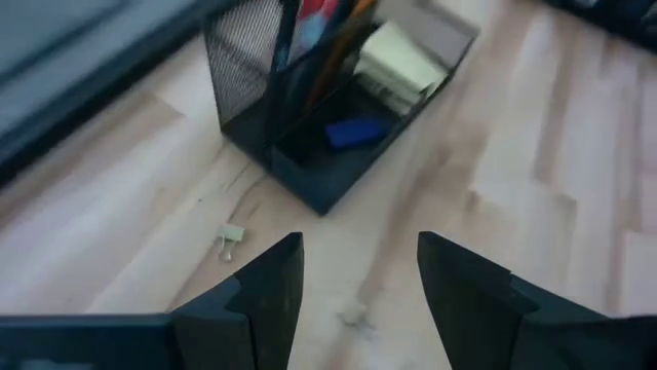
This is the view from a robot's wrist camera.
Operator: Can you confirm the organizer near (272, 119) lies to the right of the end effector?
A) No B) Yes
Robot: A)
Operator: Determine the vertical component, in the gripper camera image, of the organizer near (272, 119)'s offset from the gripper's pointing line.
A) 0.8 inches up B) 0.8 inches down
Robot: A)
Operator: So if I just push forward from here, do I pass within 0.9 inches of the small blue block?
A) Yes B) No
Robot: A)
Operator: Tell me whether the jaws would still fall short of the organizer near (272, 119) once pushed 2 inches along their axis.
A) No B) Yes
Robot: B)
Operator: If the end effector travels 10 inches straight along where it's pointed, does it stop short of the small blue block?
A) Yes B) No
Robot: B)
